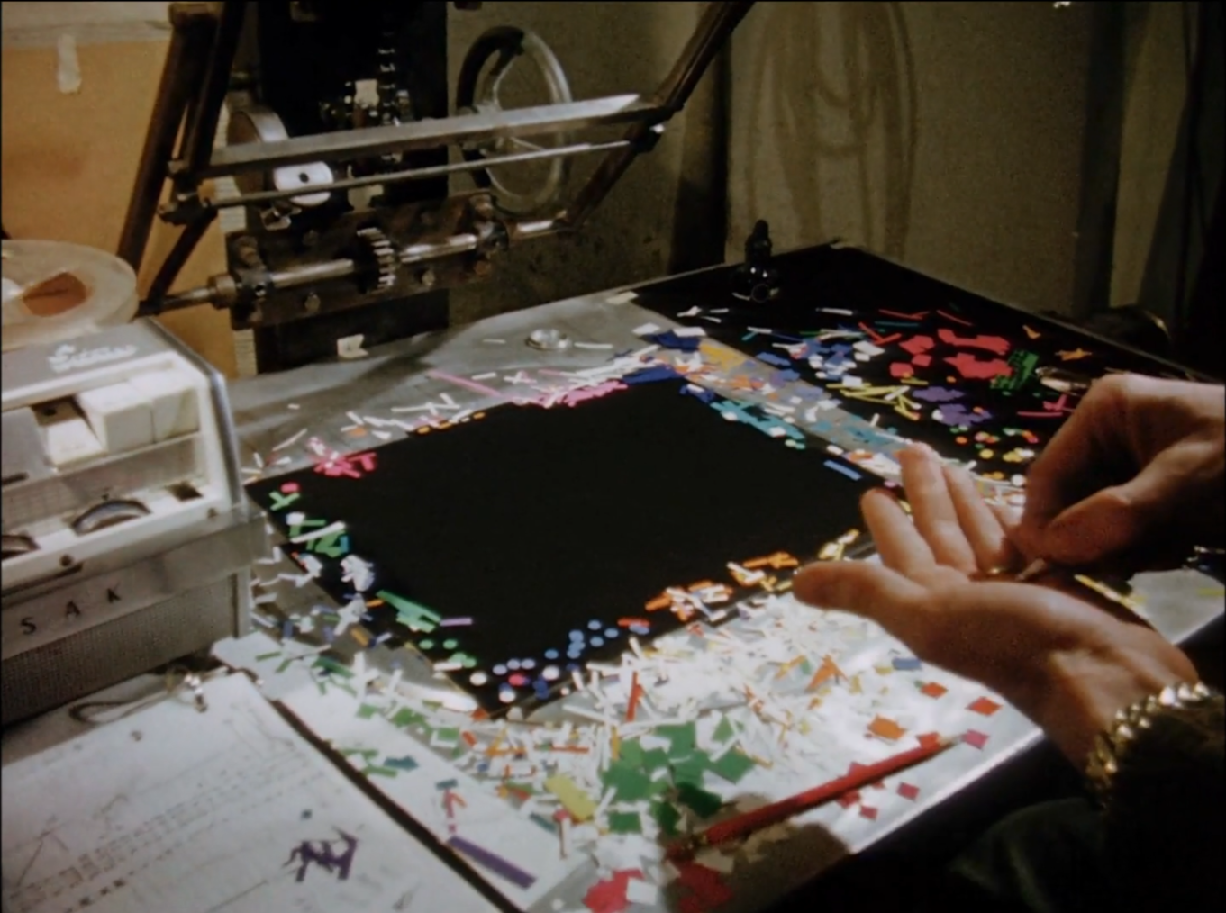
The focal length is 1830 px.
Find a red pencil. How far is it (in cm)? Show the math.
Location: (805, 800)
Edge pixels: (668, 854), (958, 739)
Span in the image = √((958 - 668)² + (854 - 739)²) = 312 px
Actual span ≈ 15.0 cm
Depth = focal length × actual span / span in the image = 1830 × 15.0 / 312 = 88.0 cm
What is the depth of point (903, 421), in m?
1.246
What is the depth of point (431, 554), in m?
1.053
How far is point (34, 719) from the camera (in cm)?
88.7
